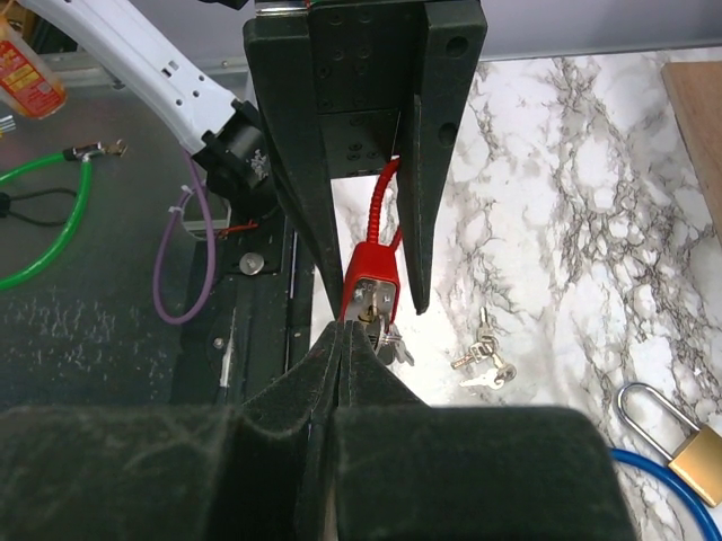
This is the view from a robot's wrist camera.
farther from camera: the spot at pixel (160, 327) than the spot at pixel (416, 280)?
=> yep
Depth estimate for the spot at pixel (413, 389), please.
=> about 46.1 cm
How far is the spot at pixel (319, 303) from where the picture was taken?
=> about 51.2 cm
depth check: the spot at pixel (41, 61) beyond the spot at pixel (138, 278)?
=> yep
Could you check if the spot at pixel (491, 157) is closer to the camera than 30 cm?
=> nope
